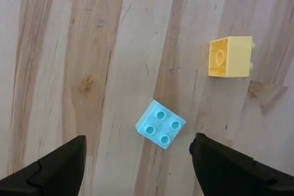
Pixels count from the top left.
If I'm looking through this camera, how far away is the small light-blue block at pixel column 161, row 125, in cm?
17.8 cm
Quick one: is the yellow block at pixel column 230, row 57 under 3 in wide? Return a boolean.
true
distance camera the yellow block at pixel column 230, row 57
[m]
0.158 m
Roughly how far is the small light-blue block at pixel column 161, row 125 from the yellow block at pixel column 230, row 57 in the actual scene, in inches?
3.0 in
